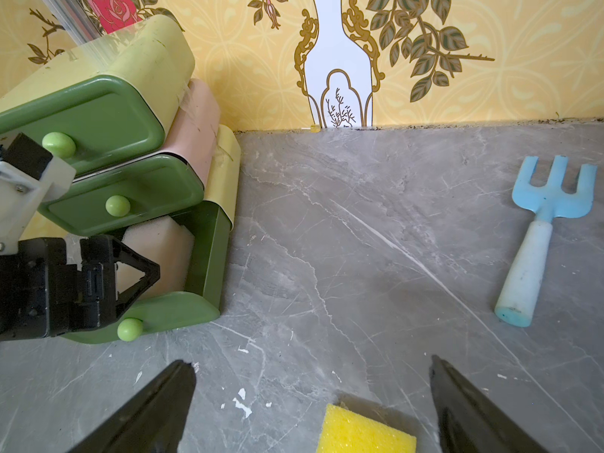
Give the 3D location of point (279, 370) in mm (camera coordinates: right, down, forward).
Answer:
(-22, 137, 258)

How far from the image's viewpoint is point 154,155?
11.14 inches

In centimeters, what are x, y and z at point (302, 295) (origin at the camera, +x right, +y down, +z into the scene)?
(0.2, 7.7, 30.3)

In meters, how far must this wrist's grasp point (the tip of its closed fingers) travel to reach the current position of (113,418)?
0.06

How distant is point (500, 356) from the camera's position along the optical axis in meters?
0.22

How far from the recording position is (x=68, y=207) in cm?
30.8

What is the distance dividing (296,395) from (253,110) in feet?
1.73

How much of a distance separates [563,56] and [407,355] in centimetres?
41.8

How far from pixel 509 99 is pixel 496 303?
325 millimetres

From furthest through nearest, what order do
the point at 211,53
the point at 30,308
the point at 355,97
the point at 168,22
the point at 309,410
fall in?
the point at 211,53 > the point at 355,97 > the point at 168,22 > the point at 309,410 > the point at 30,308

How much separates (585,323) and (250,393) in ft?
1.01

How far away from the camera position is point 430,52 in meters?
0.39

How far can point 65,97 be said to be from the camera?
23.0 cm

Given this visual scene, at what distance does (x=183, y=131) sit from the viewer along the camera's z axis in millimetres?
315

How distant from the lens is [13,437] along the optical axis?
29.1 centimetres

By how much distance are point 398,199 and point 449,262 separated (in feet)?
0.35

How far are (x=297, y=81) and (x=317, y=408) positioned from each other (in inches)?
19.37

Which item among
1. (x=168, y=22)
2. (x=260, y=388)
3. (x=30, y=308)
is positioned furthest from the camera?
(x=168, y=22)

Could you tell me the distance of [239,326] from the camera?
11.82 inches

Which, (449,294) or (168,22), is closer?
(449,294)

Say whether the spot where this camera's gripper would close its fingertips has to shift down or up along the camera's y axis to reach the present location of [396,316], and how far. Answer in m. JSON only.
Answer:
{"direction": "down", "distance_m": 0.035}

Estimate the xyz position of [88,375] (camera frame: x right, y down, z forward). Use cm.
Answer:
(-26.2, 17.1, 31.3)

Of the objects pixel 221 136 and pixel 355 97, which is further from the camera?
pixel 355 97

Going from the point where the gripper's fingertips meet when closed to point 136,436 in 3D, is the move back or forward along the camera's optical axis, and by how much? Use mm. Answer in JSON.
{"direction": "back", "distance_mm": 27}

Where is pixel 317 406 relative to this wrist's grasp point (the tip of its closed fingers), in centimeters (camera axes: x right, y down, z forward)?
(1.3, 10.2, 13.7)

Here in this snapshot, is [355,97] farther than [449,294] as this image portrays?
Yes

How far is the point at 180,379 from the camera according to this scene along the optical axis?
8.8 cm
